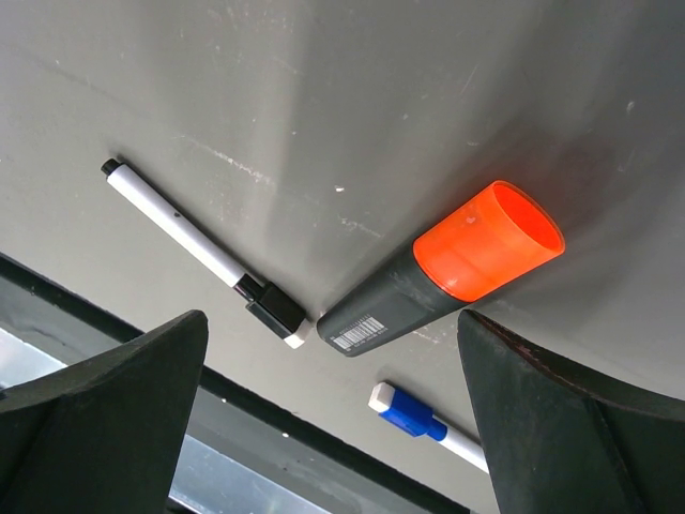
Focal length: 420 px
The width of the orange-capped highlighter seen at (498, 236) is 0.025m.
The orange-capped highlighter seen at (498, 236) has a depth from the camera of 0.106m.
